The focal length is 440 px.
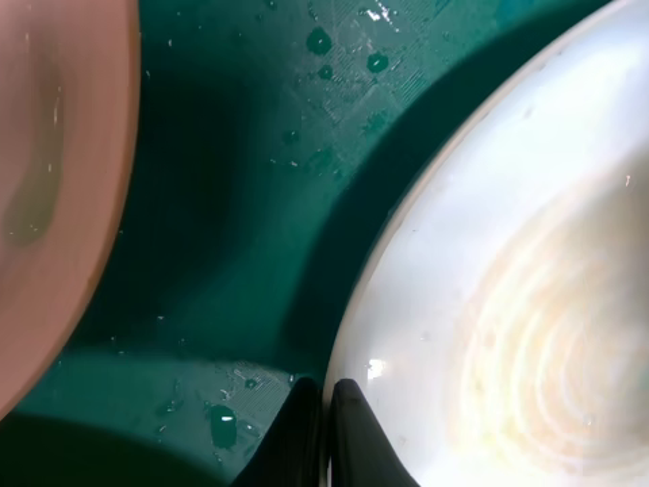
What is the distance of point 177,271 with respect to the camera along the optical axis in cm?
9.2

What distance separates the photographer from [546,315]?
106mm

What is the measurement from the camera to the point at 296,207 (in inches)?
3.62

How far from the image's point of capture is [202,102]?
82mm

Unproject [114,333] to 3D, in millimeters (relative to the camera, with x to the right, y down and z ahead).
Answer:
(-45, 19, 94)

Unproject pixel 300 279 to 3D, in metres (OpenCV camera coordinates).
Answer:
(-0.005, 0.008, 0.097)

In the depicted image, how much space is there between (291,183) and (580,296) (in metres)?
0.076

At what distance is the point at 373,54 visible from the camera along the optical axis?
0.278ft

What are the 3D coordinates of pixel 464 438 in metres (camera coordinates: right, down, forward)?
(0.036, 0.051, 0.114)

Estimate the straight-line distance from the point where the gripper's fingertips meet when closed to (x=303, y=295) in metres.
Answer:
0.023

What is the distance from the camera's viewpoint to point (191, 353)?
0.324ft

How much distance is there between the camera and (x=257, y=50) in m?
0.081

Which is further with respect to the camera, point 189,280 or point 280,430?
point 189,280

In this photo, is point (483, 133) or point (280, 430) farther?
point (483, 133)

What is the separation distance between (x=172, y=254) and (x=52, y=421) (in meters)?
0.049

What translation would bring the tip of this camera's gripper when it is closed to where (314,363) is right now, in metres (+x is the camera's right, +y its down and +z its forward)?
(-0.002, -0.006, 0.009)

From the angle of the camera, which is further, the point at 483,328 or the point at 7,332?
the point at 483,328

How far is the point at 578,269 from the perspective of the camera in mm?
104

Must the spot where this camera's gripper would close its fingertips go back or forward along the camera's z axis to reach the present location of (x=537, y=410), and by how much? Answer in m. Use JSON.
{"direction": "forward", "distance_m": 0.020}

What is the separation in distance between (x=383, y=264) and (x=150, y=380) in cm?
5.9

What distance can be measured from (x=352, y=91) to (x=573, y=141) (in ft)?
0.161

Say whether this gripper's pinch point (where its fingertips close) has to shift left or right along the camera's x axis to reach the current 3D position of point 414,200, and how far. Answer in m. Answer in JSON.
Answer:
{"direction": "right", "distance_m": 0.020}

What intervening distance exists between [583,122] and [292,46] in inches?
2.46

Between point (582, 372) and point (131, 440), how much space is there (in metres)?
0.115

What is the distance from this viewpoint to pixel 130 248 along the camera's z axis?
8.9cm
